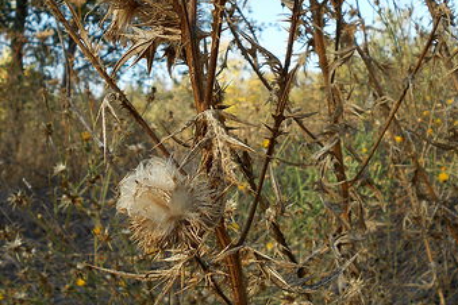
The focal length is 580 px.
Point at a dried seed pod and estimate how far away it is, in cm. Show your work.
Pixel: (168, 205)
Endpoints: (118, 188), (216, 222)
Span in the image = √((216 − 118)² + (222 − 188)²) = 104 px
Actual span ≈ 4.3 cm
Distance = focal length × actual span ÷ span in the image = 580 × 4.3 ÷ 104 = 24.0 cm
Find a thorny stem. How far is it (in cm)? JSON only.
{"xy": [287, 64], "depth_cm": 25.2}
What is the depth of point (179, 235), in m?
0.24
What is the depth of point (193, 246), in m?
0.24
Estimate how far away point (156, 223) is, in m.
0.24
